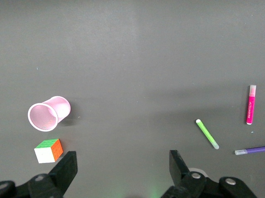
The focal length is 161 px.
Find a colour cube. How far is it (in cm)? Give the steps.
Location: (49, 149)
Edges: (45, 139), (52, 162)
Apparent size = √((52 - 45)² + (162 - 139)²) = 24 px
Actual size ≈ 8.9 cm
Distance = focal length × actual size / apparent size = 161 × 8.9 / 24 = 59.7 cm
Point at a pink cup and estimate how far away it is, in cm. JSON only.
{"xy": [49, 115], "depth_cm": 53.3}
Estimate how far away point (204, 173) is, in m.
0.597
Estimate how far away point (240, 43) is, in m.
0.467
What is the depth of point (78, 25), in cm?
48.1
